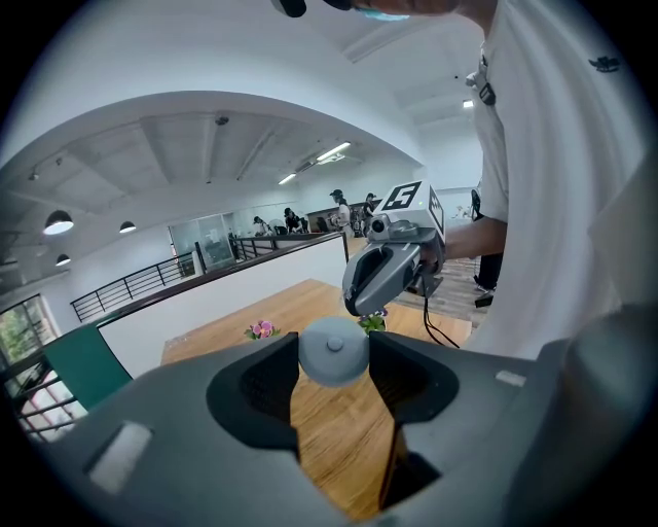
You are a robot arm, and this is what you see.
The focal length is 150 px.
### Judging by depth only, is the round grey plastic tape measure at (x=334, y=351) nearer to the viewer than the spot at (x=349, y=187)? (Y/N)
Y

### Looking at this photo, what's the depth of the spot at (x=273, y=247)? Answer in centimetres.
267.7 centimetres

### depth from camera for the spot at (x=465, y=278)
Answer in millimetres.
2182 millimetres

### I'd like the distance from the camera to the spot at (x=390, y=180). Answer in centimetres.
420.6 centimetres

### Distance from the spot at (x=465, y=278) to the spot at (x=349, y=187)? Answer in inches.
175.8 inches

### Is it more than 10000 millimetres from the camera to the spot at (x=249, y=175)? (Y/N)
N

